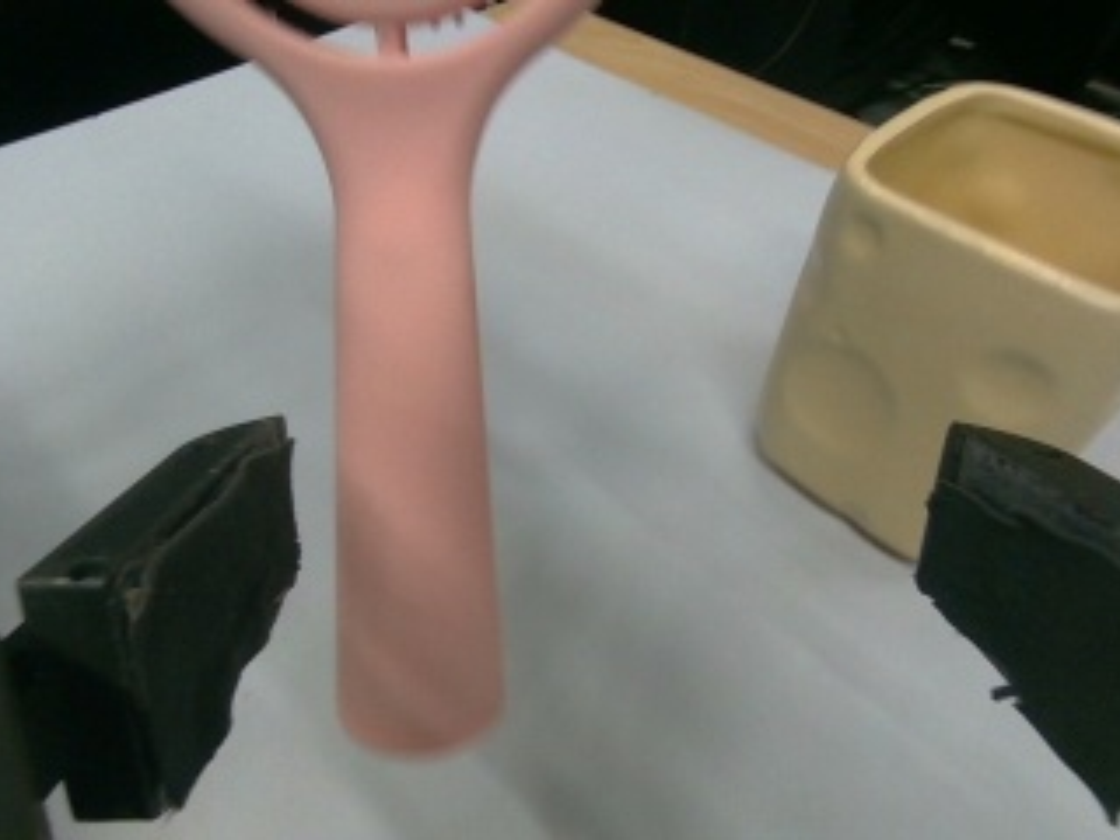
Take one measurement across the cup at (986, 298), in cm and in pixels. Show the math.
Actual size: about 8.4 cm
Edges: (840, 174), (1118, 409)
Size in pixels = sqrt((1118 - 840)^2 + (409 - 174)^2) = 364 px
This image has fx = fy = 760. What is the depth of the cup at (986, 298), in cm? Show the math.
Distance from the camera = focal length * actual size / size in pixels = 760 * 8.4 / 364 = 17.5 cm
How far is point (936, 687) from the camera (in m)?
0.215
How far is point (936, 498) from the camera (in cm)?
9.0
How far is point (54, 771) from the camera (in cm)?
6.5
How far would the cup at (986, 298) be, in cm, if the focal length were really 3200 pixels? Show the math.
Distance from the camera = focal length * actual size / size in pixels = 3200 * 8.4 / 364 = 73.8 cm
